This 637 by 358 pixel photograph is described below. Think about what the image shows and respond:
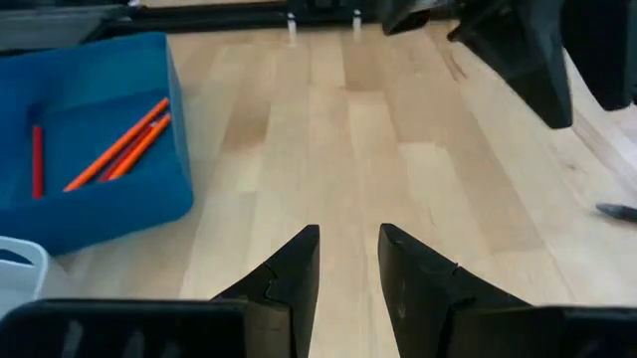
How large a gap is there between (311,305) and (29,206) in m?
0.244

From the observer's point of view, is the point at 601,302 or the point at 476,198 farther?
the point at 476,198

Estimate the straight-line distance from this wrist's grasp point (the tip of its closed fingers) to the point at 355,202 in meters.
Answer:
0.179

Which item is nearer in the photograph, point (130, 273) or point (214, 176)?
point (130, 273)

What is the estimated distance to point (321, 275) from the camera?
0.242 m

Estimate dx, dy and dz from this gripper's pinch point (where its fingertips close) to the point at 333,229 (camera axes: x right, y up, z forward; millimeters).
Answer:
(0, -20, 160)

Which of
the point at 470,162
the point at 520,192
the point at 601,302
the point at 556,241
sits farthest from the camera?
the point at 470,162

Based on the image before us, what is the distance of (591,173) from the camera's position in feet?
0.983

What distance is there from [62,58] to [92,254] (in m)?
0.257

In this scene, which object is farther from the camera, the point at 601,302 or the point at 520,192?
the point at 520,192

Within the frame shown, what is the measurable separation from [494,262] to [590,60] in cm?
14.6

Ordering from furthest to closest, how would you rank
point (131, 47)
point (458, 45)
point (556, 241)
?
1. point (458, 45)
2. point (131, 47)
3. point (556, 241)

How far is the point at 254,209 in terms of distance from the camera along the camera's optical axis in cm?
28.6

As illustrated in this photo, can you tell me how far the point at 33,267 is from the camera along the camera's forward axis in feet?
0.651

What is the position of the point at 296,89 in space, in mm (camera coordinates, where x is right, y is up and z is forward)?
(-33, 120, 413)

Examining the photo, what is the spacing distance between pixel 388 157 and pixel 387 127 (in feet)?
0.156

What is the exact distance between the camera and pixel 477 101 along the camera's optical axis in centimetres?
38.0

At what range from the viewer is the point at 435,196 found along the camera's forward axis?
28.8 cm

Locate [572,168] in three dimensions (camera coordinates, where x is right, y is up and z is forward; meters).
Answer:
(0.240, 0.013, 0.304)

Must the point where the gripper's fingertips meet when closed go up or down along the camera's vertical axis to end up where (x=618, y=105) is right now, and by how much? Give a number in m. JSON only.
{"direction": "up", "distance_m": 0.061}

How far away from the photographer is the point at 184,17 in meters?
0.550

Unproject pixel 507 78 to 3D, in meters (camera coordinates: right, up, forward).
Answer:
(0.106, 0.060, 0.183)

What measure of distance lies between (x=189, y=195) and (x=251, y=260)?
82 millimetres

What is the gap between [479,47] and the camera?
7.39 inches

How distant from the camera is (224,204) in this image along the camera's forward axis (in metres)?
0.291

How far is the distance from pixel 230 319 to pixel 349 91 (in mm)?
395

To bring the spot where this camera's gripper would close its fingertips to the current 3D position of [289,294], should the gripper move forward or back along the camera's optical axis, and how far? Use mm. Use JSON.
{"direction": "back", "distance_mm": 50}
